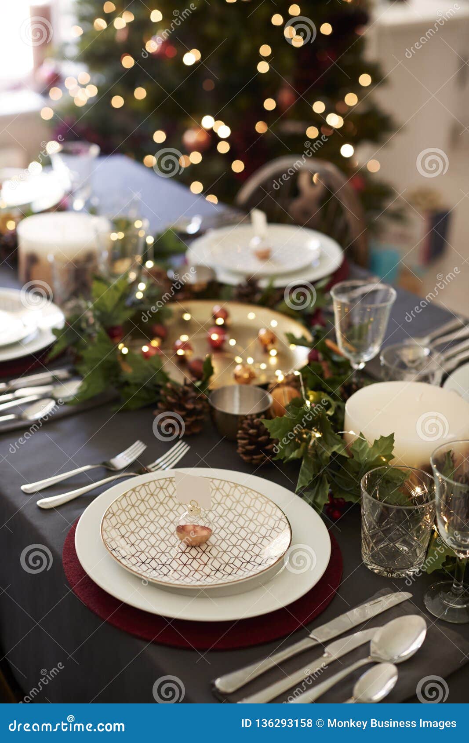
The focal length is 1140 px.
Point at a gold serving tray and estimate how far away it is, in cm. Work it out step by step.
Pixel: (238, 333)
Edges: (169, 333), (307, 348)
Size in pixels = sqrt((307 - 169)**2 + (348 - 333)**2) = 139 px
Real size ~ 21.7 cm
Distance from the camera = focal length * real size / size in pixels = 1140 * 21.7 / 139 = 178.0 cm
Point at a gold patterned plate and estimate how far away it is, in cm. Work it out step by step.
Pixel: (208, 562)
Edges: (101, 529), (288, 544)
Size in pixels = sqrt((288 - 101)**2 + (544 - 529)**2) = 188 px
Real size ~ 21.5 cm
Distance from the camera = focal length * real size / size in pixels = 1140 * 21.5 / 188 = 130.4 cm
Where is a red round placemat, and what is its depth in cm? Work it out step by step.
Pixel: (201, 628)
Edges: (80, 599), (317, 615)
Size in pixels = sqrt((317 - 80)**2 + (615 - 599)**2) = 238 px
Real size ~ 25.6 cm
Distance from the camera = focal length * real size / size in pixels = 1140 * 25.6 / 238 = 122.6 cm
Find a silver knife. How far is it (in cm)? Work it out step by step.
Pixel: (310, 641)
Edges: (216, 689), (406, 592)
Size in pixels = sqrt((406 - 216)**2 + (689 - 592)**2) = 213 px
Real size ~ 22.5 cm
Distance from the camera = focal length * real size / size in pixels = 1140 * 22.5 / 213 = 120.4 cm
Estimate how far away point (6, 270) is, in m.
2.132
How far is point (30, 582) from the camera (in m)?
1.399
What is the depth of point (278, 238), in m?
2.159
